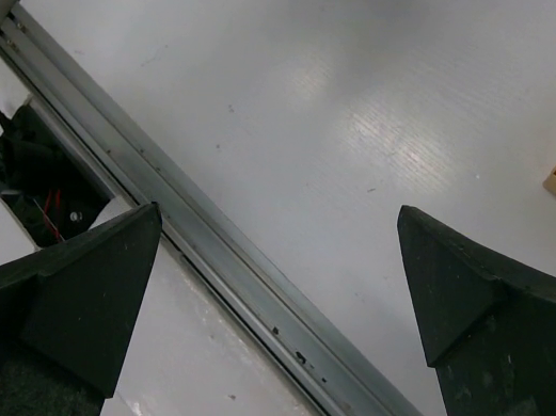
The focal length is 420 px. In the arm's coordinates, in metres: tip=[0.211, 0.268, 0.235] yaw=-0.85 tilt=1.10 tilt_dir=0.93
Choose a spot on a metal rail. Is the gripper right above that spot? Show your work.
Metal rail: at (324, 366)
Where the gripper would land: (391, 230)
Gap right in the picture ~ -0.063 m
Gap up in the picture ~ -0.116 m
Picture right, in the arm's axes = (cos(yaw), sin(yaw)) = (cos(-0.85), sin(-0.85)) = (0.660, -0.751)
Picture up, in the arm's axes = (-sin(yaw), cos(yaw)) = (0.751, 0.660)
Move = gap right * picture right + gap up * picture up = -0.063 * (0.660, -0.751) + (-0.116) * (0.751, 0.660) = (-0.129, -0.029) m
Target = tip + move = (0.211, 0.268) + (-0.129, -0.029) = (0.082, 0.239) m
Distance to move = sqrt((-0.129)**2 + (-0.029)**2) = 0.132 m
Lined up (within 0.02 m)? 0.132 >= 0.02, so no
